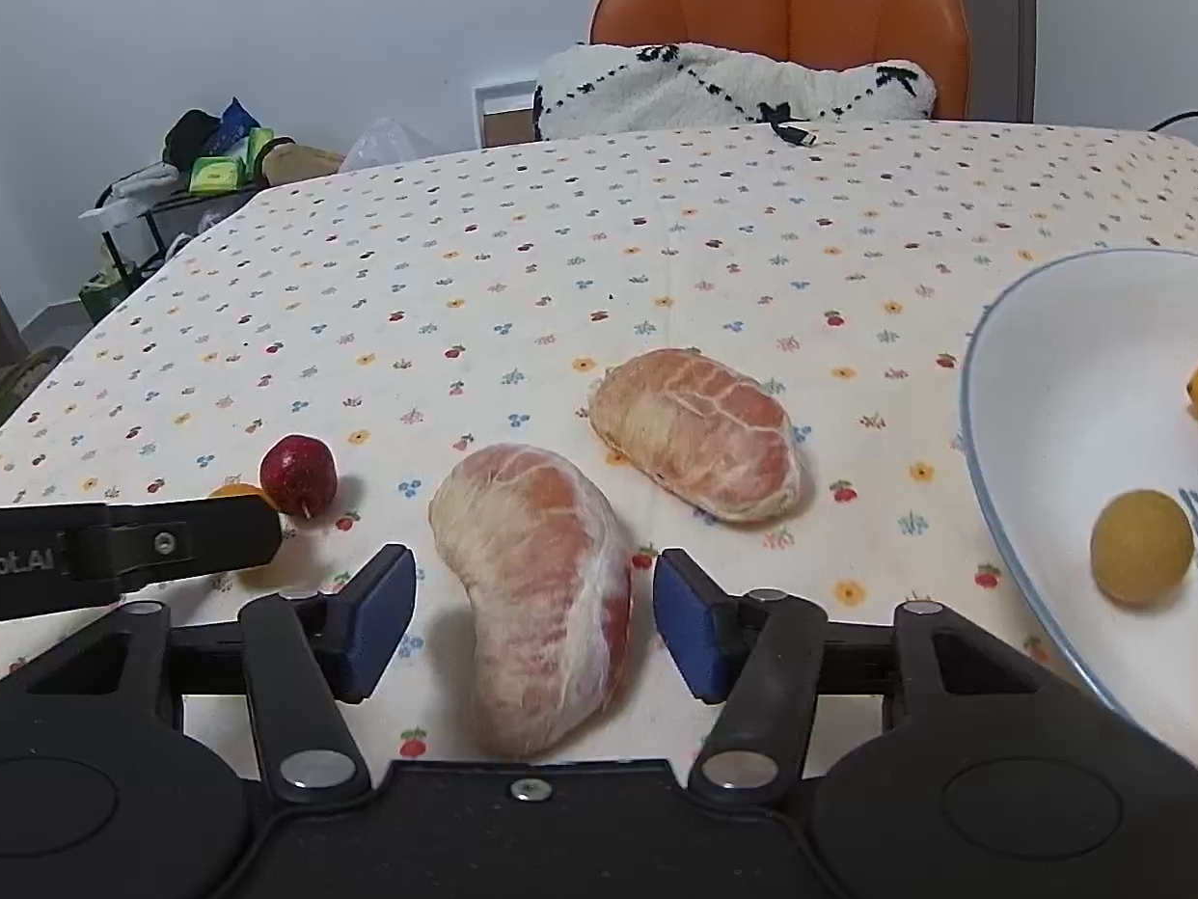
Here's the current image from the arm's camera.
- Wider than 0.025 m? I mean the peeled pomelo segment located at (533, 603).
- Yes
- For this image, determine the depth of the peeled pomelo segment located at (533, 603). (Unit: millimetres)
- The peeled pomelo segment located at (533, 603) sits about 141 mm away.
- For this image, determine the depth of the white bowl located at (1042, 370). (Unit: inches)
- It's roughly 6.5 in from the lens.
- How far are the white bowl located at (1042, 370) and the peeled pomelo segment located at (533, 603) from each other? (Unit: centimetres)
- approx 15.2 cm
